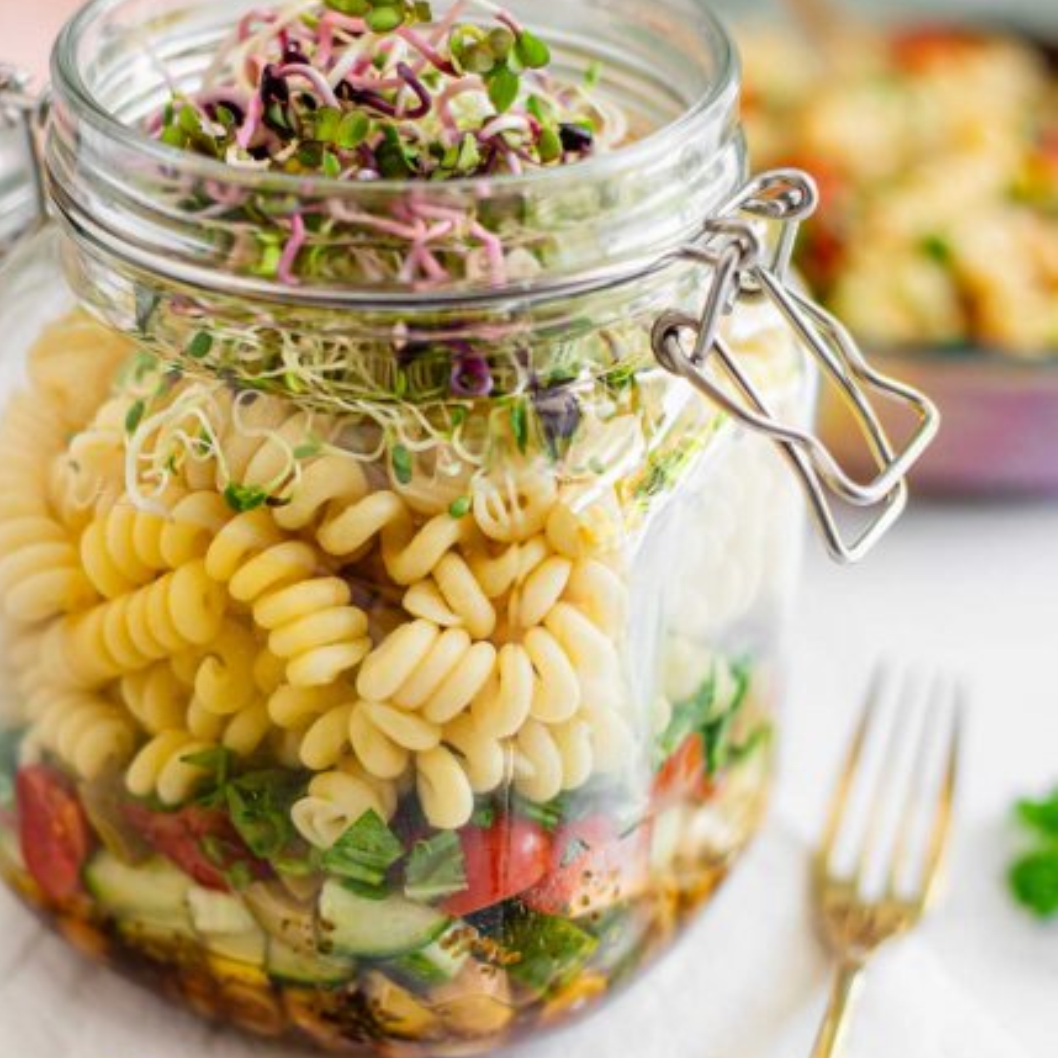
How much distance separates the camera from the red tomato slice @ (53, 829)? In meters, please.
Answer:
It's about 0.486 m away.
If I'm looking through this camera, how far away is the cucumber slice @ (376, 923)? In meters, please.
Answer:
Estimated at 0.456 m.
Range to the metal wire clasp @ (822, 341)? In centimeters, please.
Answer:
The camera is 45.3 cm from the metal wire clasp @ (822, 341).
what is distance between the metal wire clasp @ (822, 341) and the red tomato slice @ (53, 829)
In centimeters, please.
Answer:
14.1 cm
